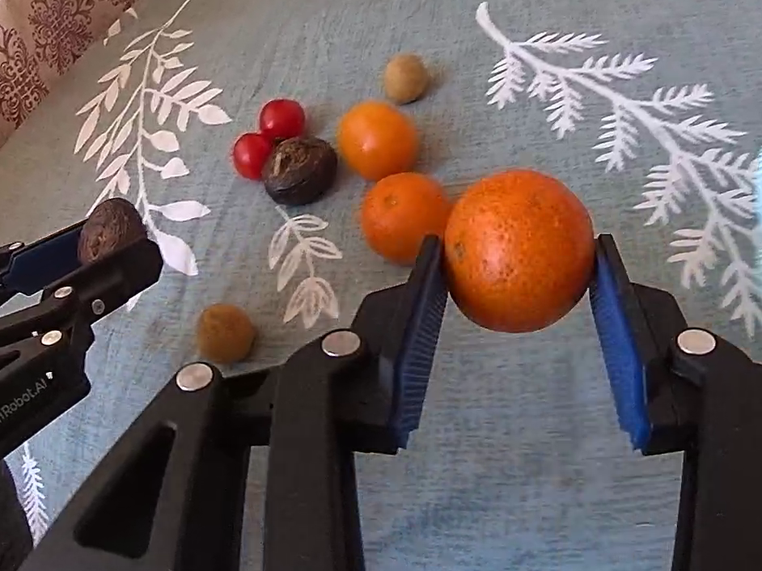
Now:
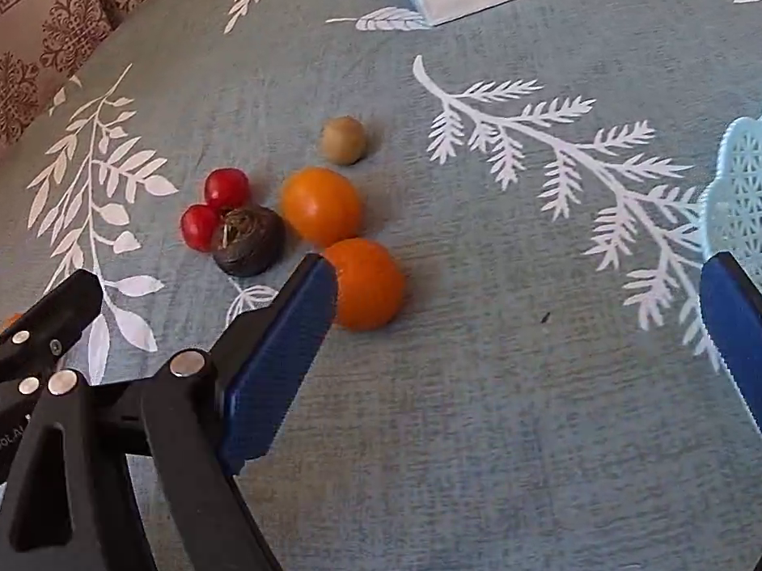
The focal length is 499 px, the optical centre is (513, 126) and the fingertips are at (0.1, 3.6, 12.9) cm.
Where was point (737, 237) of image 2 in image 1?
out of view
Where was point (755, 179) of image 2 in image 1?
out of view
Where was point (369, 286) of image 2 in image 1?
[418, 220]
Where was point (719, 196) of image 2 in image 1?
out of view
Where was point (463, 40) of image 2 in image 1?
out of view
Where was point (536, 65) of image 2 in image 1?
[601, 20]
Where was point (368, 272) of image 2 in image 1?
[419, 207]
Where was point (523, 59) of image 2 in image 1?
[588, 14]
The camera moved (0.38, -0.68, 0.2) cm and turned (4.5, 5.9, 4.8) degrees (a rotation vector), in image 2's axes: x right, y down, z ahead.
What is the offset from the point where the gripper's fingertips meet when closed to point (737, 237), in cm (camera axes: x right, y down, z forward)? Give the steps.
In image 1: out of view, so can't triangulate
Depth by eye ≈ 16.1 cm
Right of the camera ≈ 7.9 cm
Down from the camera ≈ 3.9 cm
Offset = (right, down, depth) − fingertips = (7.9, 3.9, 16.1) − (0.1, 3.6, 12.9) = (7.8, 0.3, 3.2) cm
Would the fingertips close on that exact spot? no
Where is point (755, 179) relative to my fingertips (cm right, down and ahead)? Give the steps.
In image 1: out of view, so can't triangulate
Depth by eye ≈ 18.0 cm
Right of the camera ≈ 9.6 cm
Down from the camera ≈ 2.1 cm
Offset = (right, down, depth) − fingertips = (9.6, 2.1, 18.0) − (0.1, 3.6, 12.9) = (9.5, -1.5, 5.1) cm
Would the fingertips close on that exact spot? no
